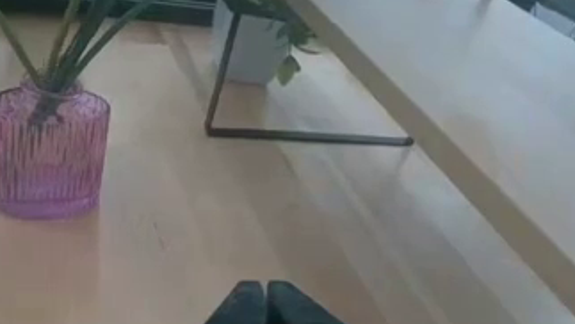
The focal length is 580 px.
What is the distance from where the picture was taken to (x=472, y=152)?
224 millimetres

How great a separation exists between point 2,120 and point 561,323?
14.61 inches

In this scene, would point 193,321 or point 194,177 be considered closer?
point 193,321

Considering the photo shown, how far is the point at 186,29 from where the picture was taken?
62.9 cm

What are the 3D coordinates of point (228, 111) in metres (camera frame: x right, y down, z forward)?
(-0.052, -0.043, 0.500)

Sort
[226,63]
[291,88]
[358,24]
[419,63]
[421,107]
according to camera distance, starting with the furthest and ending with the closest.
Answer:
[291,88] > [226,63] > [358,24] > [419,63] > [421,107]

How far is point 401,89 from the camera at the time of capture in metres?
0.256

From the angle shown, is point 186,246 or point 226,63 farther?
point 226,63

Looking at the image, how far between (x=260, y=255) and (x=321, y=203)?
84mm

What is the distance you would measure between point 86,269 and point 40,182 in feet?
0.179

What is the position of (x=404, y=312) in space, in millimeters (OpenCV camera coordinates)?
(71, 93, 361)

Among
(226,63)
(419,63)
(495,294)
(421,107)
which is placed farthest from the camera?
(226,63)

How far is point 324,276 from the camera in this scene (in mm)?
365

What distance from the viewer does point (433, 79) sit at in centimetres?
27.7

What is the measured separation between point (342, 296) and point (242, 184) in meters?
0.115

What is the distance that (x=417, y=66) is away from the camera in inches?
11.21

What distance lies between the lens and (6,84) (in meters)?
0.437

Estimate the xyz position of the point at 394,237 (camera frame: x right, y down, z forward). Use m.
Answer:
(0.075, 0.055, 0.425)

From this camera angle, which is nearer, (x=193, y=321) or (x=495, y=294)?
(x=193, y=321)

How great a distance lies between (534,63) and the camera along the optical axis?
344 millimetres

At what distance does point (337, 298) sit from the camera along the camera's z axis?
0.353 meters

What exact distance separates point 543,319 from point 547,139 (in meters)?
0.193

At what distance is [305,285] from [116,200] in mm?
132
